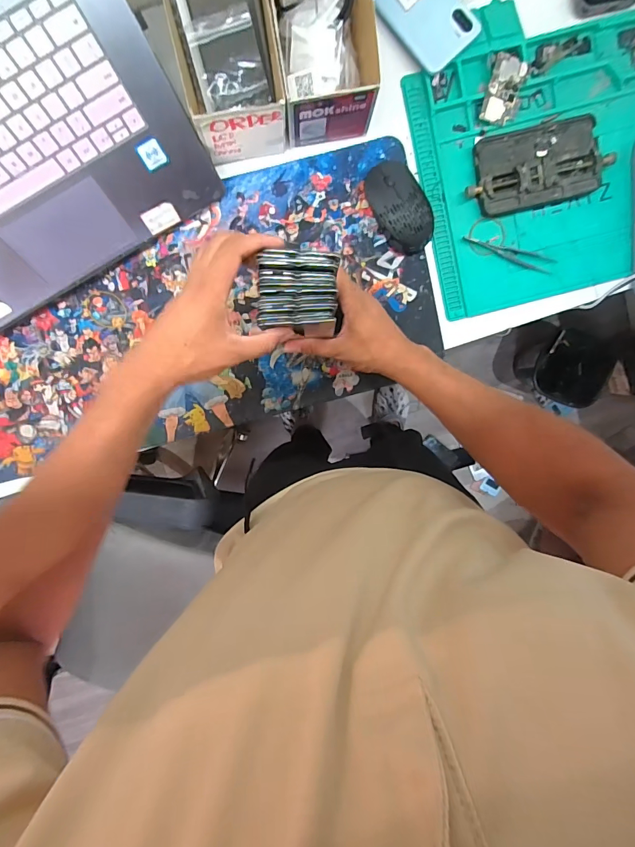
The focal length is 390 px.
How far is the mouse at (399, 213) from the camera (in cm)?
48.7
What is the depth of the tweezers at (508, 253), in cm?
51.2
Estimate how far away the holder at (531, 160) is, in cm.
49.0
